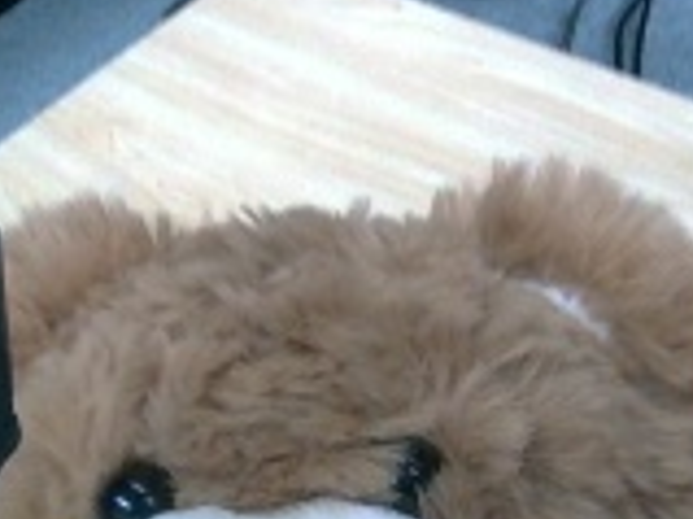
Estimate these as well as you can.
### How far would I have to move to get from point (x=276, y=163) to point (x=146, y=146) in a straight line?
[1] 13 centimeters
[2] 8 centimeters
[2]

### If I'm looking through this camera, how far away is point (x=115, y=19)?
[1] 30 centimeters
[2] 52 centimeters
[3] 92 centimeters
[4] 161 centimeters
[4]

### Say the depth of point (x=146, y=146).
[1] 169 centimeters
[2] 51 centimeters
[3] 28 centimeters
[4] 92 centimeters
[2]

